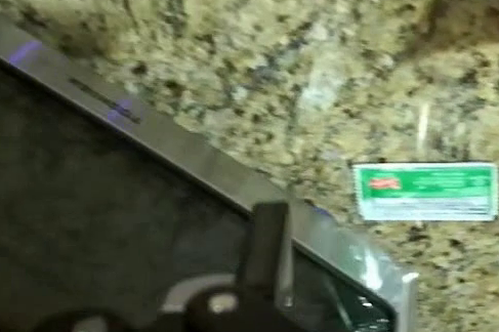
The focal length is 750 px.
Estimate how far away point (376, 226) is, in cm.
51.9
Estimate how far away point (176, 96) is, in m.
0.501
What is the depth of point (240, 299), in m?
0.116
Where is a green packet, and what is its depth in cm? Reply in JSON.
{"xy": [410, 191], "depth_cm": 50.3}
